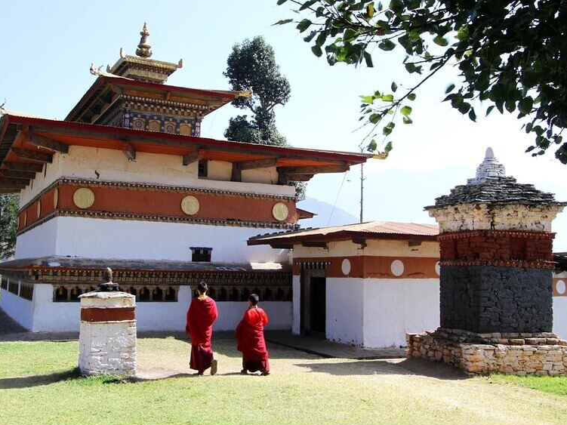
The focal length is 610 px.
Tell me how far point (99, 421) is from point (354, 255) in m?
8.06

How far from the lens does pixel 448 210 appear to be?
35.7 ft

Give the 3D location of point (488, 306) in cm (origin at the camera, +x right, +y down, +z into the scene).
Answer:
(334, 154, 993)

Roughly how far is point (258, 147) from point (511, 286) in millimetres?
8029

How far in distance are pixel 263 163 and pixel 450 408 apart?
35.1 ft

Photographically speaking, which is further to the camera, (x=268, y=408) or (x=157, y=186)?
(x=157, y=186)

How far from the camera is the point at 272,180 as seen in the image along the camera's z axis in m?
17.9

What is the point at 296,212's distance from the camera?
1815 centimetres

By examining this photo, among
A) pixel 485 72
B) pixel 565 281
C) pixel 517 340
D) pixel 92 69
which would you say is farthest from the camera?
pixel 92 69

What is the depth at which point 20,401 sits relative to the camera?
6918 millimetres

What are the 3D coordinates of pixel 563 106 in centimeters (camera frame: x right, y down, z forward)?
(218, -83, 475)

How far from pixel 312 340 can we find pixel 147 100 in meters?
9.23

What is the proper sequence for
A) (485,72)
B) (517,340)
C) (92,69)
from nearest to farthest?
1. (485,72)
2. (517,340)
3. (92,69)

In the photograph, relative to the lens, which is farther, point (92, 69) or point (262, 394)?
point (92, 69)

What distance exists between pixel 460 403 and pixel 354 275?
590 cm

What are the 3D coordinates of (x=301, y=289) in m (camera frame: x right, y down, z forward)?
(0.46, 1.96, 15.47)

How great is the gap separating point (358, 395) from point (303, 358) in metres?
4.30

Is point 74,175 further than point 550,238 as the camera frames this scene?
Yes

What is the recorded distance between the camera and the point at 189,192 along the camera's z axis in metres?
16.4

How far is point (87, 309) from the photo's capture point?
27.5 feet

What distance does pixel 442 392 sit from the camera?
8.01 metres

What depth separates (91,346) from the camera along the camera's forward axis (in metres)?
8.21

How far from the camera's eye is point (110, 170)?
15.5 m
